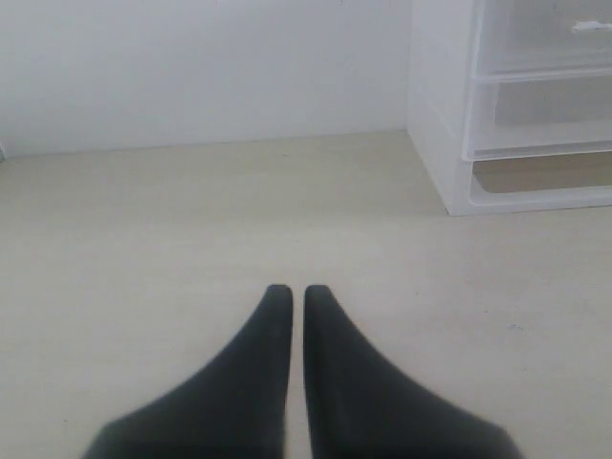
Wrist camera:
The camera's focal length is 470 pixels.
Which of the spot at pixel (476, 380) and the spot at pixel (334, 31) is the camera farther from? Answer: The spot at pixel (334, 31), it's more distant.
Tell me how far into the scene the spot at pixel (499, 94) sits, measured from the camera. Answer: 16.4 inches from the camera.
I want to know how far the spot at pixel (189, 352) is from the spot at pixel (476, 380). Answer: About 8.1 inches.
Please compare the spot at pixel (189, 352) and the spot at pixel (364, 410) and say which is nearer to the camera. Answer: I'd say the spot at pixel (364, 410).
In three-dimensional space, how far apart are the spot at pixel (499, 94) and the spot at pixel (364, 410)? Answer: Looks like 16.2 inches.
